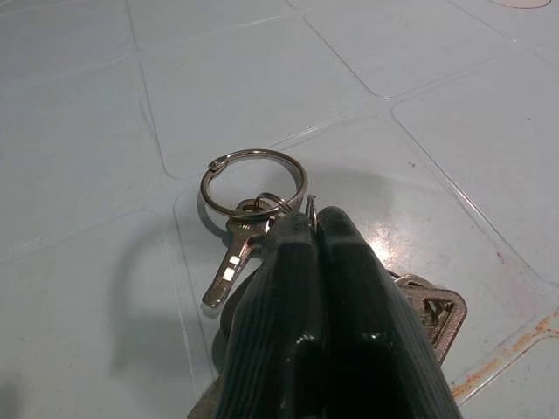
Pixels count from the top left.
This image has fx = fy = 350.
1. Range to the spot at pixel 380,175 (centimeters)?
Looks like 13.8 cm.
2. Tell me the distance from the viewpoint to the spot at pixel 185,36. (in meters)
Looks like 0.218 m.
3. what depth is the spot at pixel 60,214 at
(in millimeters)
125 mm, roughly.
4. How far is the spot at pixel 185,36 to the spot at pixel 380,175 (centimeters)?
About 15.6 cm apart.
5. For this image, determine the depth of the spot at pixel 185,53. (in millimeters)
It's roughly 203 mm from the lens.
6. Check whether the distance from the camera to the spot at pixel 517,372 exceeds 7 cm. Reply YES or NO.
YES.
